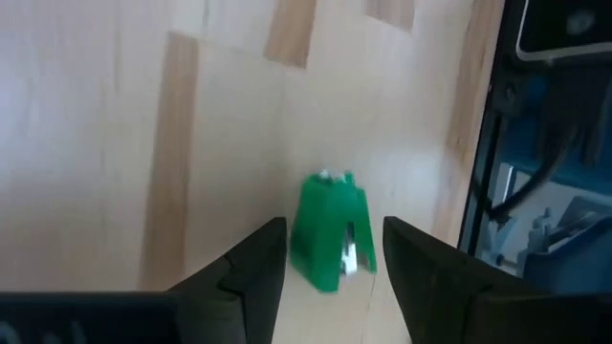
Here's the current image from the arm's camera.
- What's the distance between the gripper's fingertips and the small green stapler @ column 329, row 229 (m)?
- Approximately 0.006m
